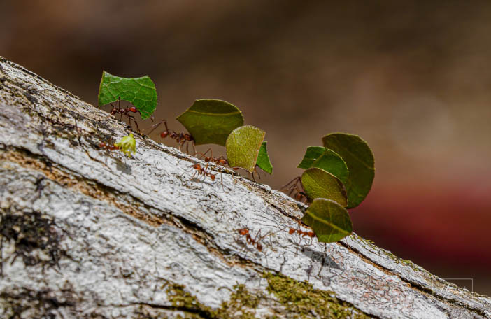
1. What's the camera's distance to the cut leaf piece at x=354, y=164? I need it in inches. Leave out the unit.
3.3
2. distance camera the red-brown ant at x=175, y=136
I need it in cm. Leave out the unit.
10.4
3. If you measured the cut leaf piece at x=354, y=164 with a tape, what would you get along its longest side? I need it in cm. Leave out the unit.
1.3
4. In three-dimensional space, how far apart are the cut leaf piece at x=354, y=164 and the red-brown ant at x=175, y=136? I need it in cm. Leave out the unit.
4.4
